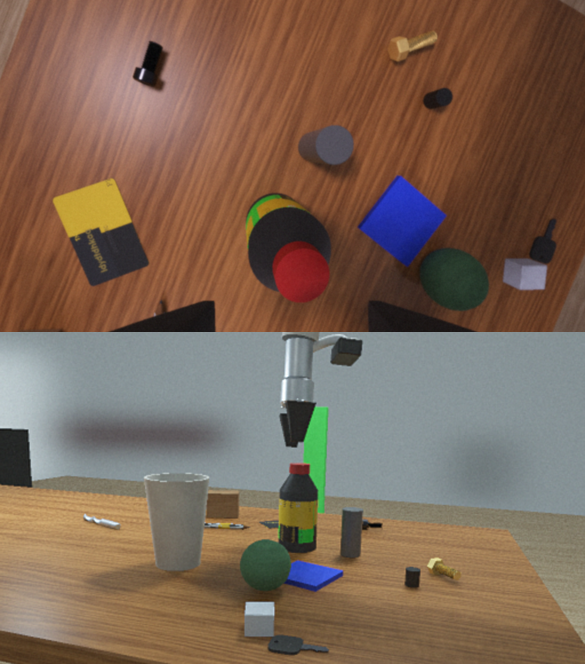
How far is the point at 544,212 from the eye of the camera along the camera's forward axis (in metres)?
0.331

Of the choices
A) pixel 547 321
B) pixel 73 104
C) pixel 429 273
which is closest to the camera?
pixel 73 104

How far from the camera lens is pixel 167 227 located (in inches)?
10.12

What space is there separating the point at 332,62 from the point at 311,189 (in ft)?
0.405

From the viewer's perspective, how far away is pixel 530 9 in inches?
12.44

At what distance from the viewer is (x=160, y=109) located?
252 mm

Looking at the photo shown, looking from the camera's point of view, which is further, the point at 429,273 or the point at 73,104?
the point at 429,273

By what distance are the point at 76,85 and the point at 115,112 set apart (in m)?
0.037

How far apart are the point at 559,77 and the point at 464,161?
14.1cm

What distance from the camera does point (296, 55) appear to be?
0.895 feet

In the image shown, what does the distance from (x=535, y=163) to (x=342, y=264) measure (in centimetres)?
23.9

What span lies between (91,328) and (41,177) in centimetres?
14.3

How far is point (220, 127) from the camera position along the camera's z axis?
262mm

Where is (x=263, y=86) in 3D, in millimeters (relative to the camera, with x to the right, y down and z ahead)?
(-28, -74, 268)

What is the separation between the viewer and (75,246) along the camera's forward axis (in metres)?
0.242

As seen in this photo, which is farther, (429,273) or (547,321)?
(547,321)

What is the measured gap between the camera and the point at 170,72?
25.2cm

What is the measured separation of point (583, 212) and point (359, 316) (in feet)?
0.932

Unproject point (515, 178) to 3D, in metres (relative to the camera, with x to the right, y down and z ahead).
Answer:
(0.241, 0.014, 0.322)

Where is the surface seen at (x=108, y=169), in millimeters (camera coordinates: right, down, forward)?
(-164, 3, 246)

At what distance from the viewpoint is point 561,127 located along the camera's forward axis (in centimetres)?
33.0

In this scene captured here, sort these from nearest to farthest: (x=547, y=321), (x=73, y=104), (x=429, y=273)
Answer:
(x=73, y=104) < (x=429, y=273) < (x=547, y=321)
